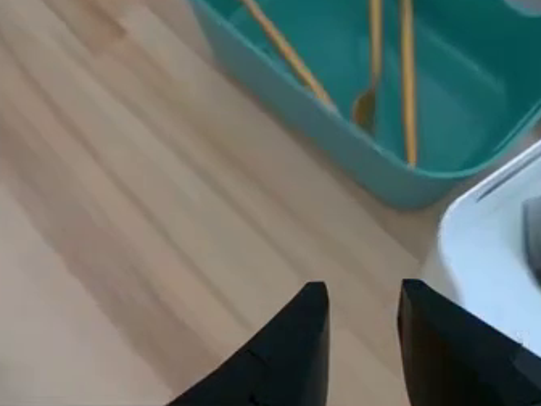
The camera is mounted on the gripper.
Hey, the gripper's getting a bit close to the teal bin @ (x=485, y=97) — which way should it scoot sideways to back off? left
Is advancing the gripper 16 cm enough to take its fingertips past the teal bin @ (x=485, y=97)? no
